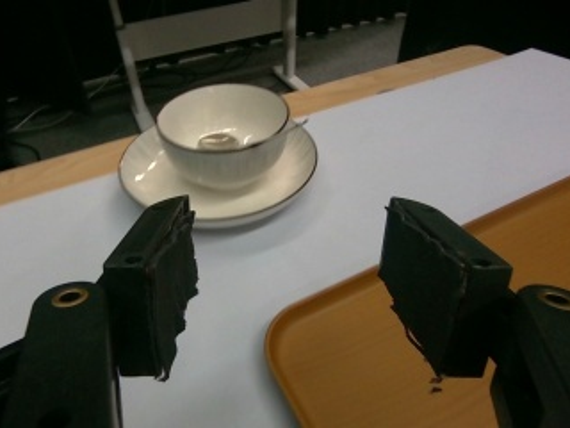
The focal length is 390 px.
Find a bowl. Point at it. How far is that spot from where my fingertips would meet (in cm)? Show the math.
Where the fingertips would meet: pixel (285, 239), depth ~ 11.4 cm
Bowl: pixel (223, 125), depth ~ 37.8 cm
Forward = object depth - fingertip depth = 37.8 - 11.4 = 26.4 cm
Right of the fingertips ~ -3.8 cm
Down from the fingertips ~ -9.4 cm
Distance = sqrt(forward**2 + right**2 + down**2) = sqrt(26.4**2 + (-3.8)**2 + (-9.4)**2) = 28.3 cm
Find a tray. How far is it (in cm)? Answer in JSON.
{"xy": [353, 375], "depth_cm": 23.1}
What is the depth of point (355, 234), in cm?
32.1
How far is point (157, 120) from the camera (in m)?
0.329
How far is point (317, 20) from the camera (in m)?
2.265
